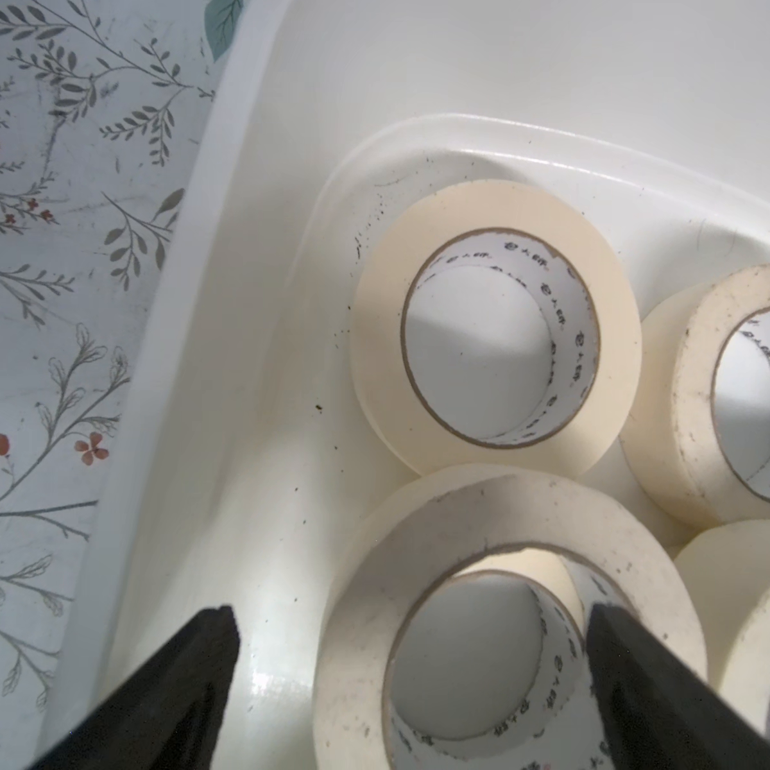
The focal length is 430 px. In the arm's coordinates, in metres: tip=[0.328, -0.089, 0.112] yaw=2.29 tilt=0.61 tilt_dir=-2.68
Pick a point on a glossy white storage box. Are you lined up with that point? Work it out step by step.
Glossy white storage box: at (747, 132)
Going straight down, the gripper lands at: (394, 599)
Gap right in the image ≈ 0.157 m
Gap up in the image ≈ 0.161 m
Image right, in the arm's axes = (cos(yaw), sin(yaw)) = (cos(2.29), sin(2.29)) = (-0.659, 0.752)
Image up, in the arm's axes = (-sin(yaw), cos(yaw)) = (-0.752, -0.659)
Move = gap right * image right + gap up * image up = 0.157 * (-0.659, 0.752) + 0.161 * (-0.752, -0.659) = (-0.225, 0.012) m
Goal = tip + move = (0.328, -0.089) + (-0.225, 0.012) = (0.103, -0.077) m
Distance to move = sqrt((-0.225)^2 + 0.012^2) = 0.225 m
Lined up (within 0.02 m)? 0.225 >= 0.02, so no
